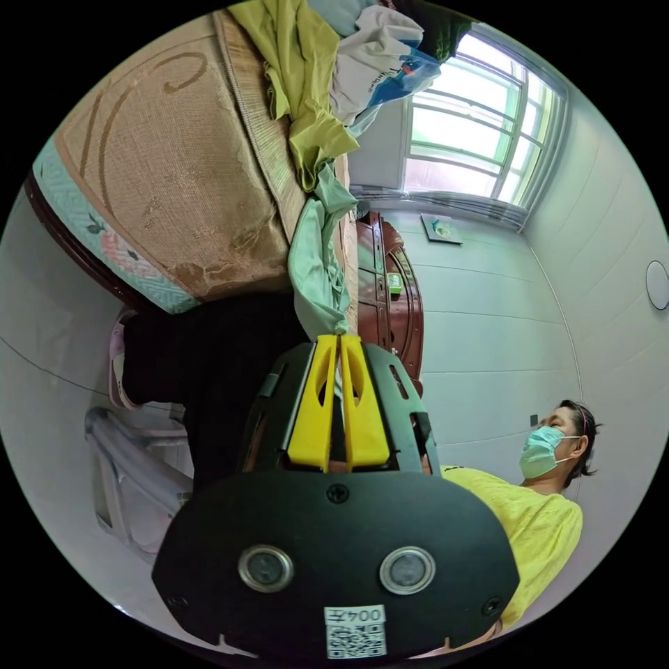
* **nearest to cam (the surface at (507, 380)|the surface at (398, 202)):** The surface at (507, 380).
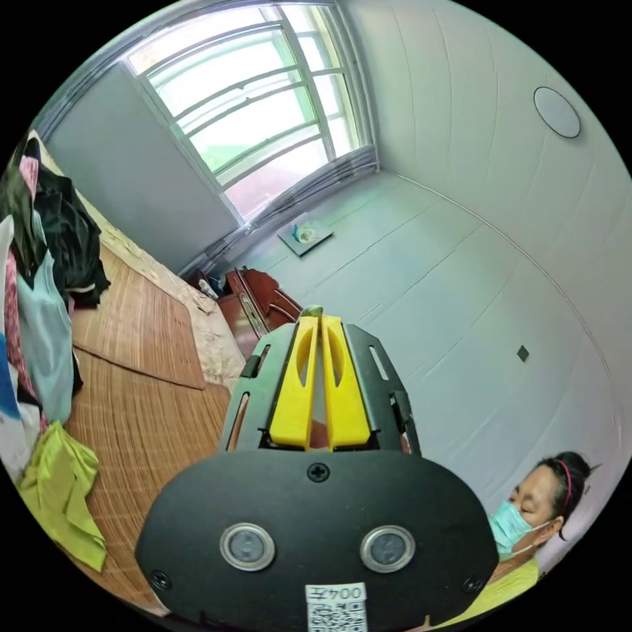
* **nearest to cam (the surface at (414, 260)|the surface at (333, 197)):** The surface at (414, 260).
